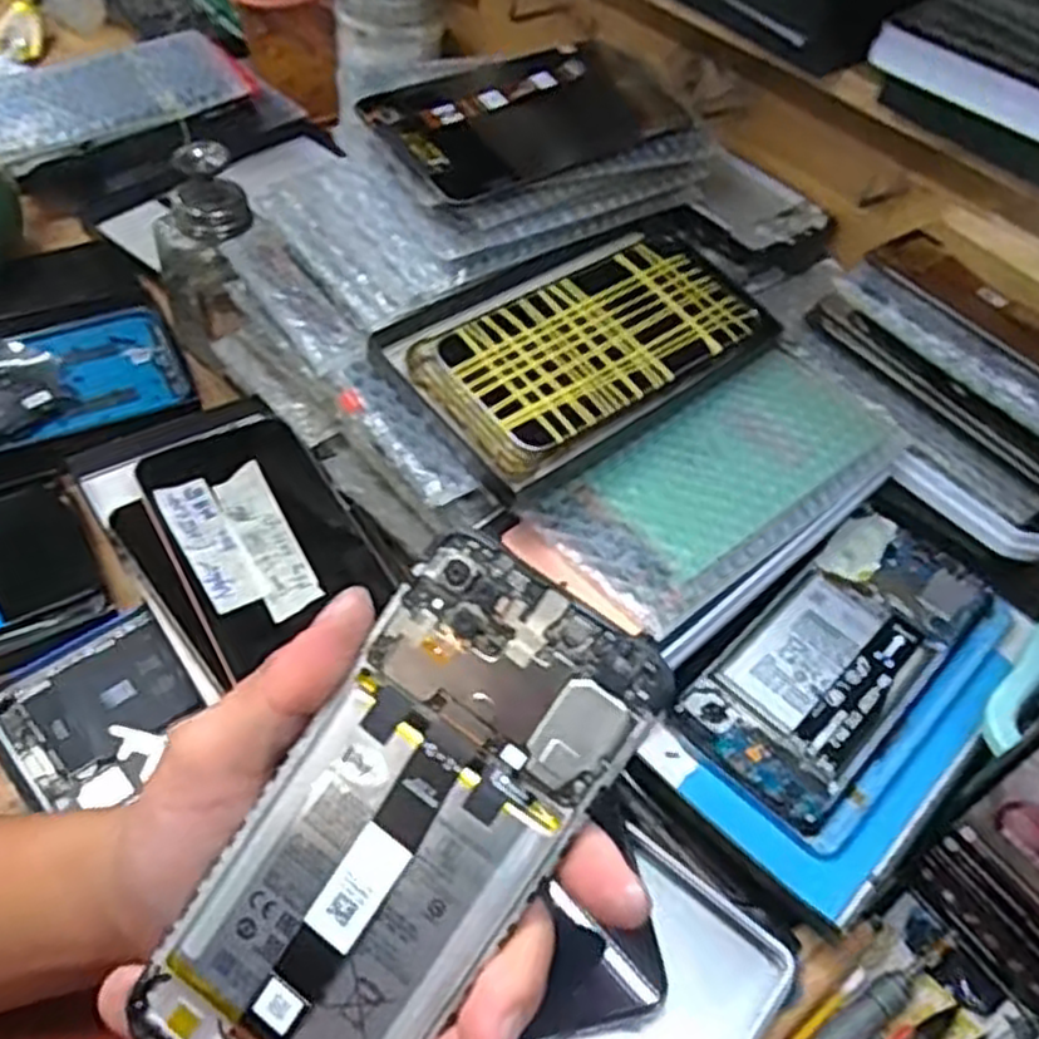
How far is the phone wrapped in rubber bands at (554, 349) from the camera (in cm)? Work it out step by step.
Edge pixels: (443, 421), (710, 260)
Physical span across the line of sight ≈ 14.6 cm
Apparent span = √((710 - 443)² + (421 - 260)²) = 312 px
Focal length ≈ 930 px
Depth = focal length · physical span / apparent span = 930 · 14.6 / 312 = 43.5 cm
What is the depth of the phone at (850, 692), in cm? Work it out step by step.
Edge pixels: (928, 545), (739, 787)
Physical span across the line of sight ≈ 13.1 cm
Apparent span = √((928 - 739)² + (787 - 545)²) = 307 px
Depth = focal length · physical span / apparent span = 930 · 13.1 / 307 = 39.7 cm
